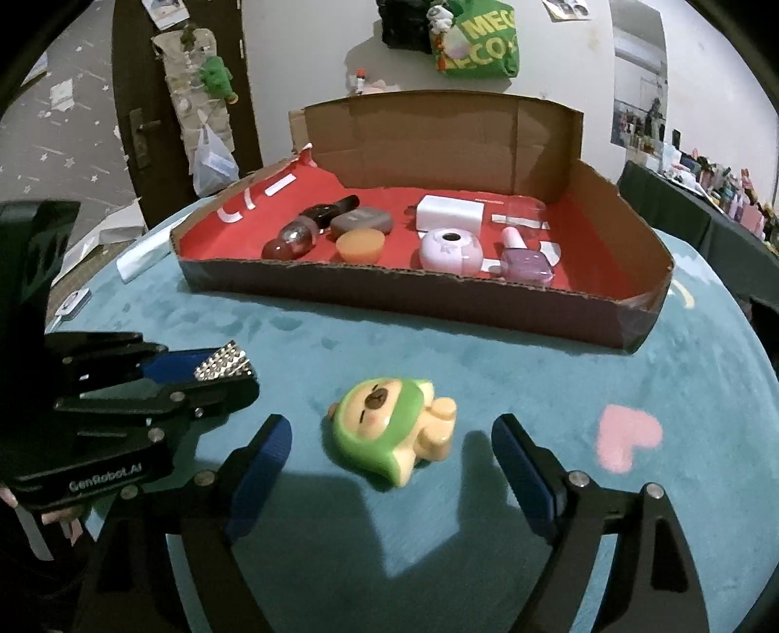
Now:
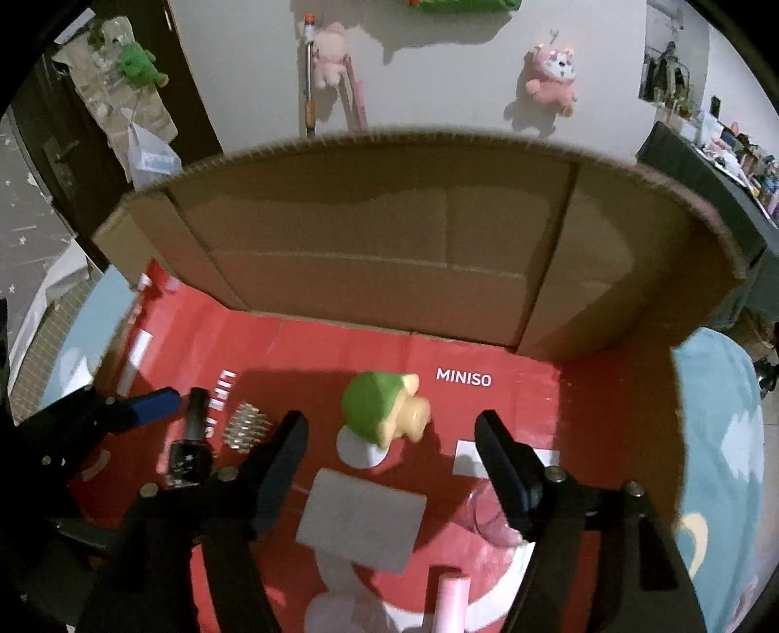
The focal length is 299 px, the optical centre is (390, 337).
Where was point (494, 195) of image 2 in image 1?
[493, 112]
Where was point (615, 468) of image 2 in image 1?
[577, 212]
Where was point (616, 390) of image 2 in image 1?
[567, 198]
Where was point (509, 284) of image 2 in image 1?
[503, 150]
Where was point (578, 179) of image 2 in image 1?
[518, 105]
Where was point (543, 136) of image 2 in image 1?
hidden
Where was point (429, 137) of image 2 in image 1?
[472, 94]
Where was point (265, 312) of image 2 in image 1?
[372, 187]
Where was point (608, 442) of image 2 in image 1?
[570, 210]
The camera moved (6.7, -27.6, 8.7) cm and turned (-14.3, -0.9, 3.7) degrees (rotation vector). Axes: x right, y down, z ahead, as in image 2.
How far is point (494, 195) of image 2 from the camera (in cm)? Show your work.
Same point in image 1: (493, 112)
Lens distortion: too large to triangulate
Estimated depth ≈ 9.9 cm
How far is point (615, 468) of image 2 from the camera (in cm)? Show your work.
Same point in image 1: (577, 212)
Lens distortion: too large to triangulate
Estimated depth ≈ 11.9 cm
